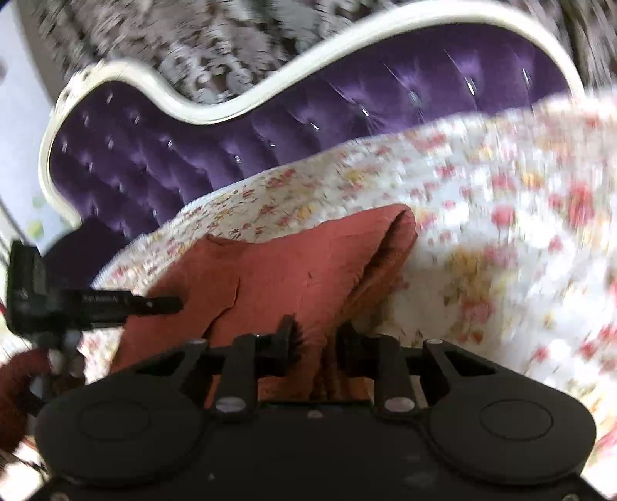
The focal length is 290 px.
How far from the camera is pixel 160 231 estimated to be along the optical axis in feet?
2.033

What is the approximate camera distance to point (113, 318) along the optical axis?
0.630 feet

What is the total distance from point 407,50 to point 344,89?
0.401 feet

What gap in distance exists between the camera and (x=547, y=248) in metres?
0.162

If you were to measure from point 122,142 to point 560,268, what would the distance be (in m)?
0.840

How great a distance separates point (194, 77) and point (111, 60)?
1.099ft

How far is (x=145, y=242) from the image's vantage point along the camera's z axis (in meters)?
0.600

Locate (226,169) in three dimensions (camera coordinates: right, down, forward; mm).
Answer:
(-195, -182, 589)

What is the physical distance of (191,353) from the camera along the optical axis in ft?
0.253

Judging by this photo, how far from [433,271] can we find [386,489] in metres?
0.186

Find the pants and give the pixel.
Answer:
(288,266)

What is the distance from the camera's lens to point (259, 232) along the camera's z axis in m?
0.372

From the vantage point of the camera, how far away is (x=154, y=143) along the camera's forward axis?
586mm

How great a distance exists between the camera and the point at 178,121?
0.575 meters

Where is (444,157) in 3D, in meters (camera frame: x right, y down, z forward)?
(0.161, -0.121, 0.322)

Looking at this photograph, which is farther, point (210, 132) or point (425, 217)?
point (210, 132)

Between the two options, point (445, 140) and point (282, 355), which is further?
point (445, 140)

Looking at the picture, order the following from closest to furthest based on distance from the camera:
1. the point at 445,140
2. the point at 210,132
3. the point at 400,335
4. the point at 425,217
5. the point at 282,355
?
the point at 282,355 < the point at 400,335 < the point at 425,217 < the point at 445,140 < the point at 210,132
